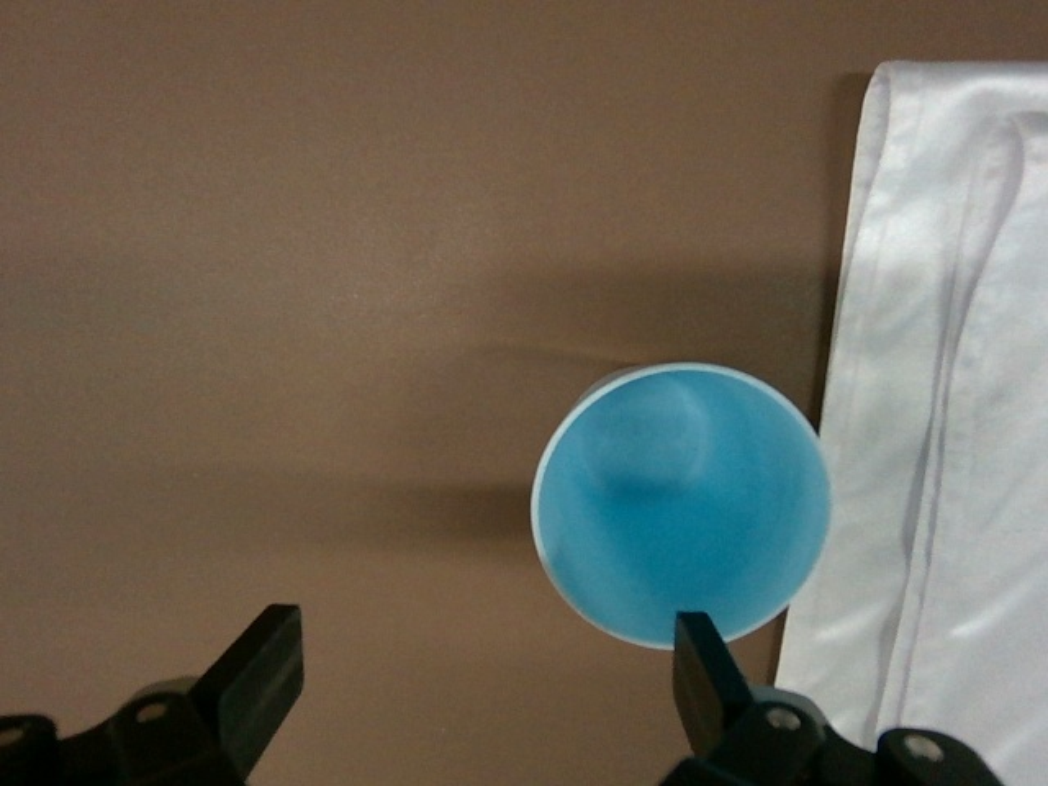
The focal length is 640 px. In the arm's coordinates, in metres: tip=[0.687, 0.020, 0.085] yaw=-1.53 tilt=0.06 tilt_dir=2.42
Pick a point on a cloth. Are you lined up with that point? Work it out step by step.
Cloth: at (919, 621)
Spot straight below the gripper: (512, 527)
Error right in the image ≈ 0.160 m
Error up in the image ≈ -0.039 m
Image right, in the arm's axes = (cos(yaw), sin(yaw)) = (cos(-1.53), sin(-1.53)) = (0.041, -0.999)
Image up, in the arm's axes = (-sin(yaw), cos(yaw)) = (0.999, 0.041)
Move = error right * image right + error up * image up = 0.160 * (0.041, -0.999) + (-0.039) * (0.999, 0.041) = (-0.032, -0.161) m
Target = tip + move = (0.687, 0.020) + (-0.032, -0.161) = (0.655, -0.141) m
Length of the move = sqrt((-0.032)^2 + (-0.161)^2) = 0.164 m
Lined up (within 0.02 m)? 0.164 >= 0.02, so no
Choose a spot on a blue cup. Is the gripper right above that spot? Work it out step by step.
Blue cup: at (682, 490)
Spot straight below the gripper: (512, 527)
Error right in the image ≈ 0.066 m
Error up in the image ≈ 0.016 m
Image right, in the arm's axes = (cos(yaw), sin(yaw)) = (cos(-1.53), sin(-1.53)) = (0.041, -0.999)
Image up, in the arm's axes = (-sin(yaw), cos(yaw)) = (0.999, 0.041)
Move = error right * image right + error up * image up = 0.066 * (0.041, -0.999) + 0.016 * (0.999, 0.041) = (0.019, -0.065) m
Target = tip + move = (0.687, 0.020) + (0.019, -0.065) = (0.706, -0.045) m
Length of the move = sqrt(0.019^2 + (-0.065)^2) = 0.068 m
Lined up (within 0.02 m)? 0.068 >= 0.02, so no
